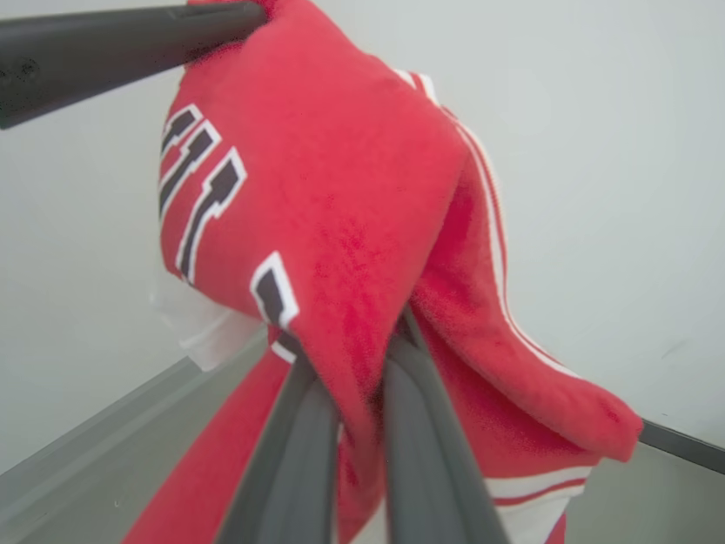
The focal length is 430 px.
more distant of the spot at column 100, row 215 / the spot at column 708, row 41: spot at column 100, row 215
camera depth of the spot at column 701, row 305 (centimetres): 65.8
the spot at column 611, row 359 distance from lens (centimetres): 76.7
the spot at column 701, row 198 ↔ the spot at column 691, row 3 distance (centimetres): 24.4
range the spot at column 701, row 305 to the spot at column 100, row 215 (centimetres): 92.3
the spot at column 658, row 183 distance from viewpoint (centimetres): 64.0
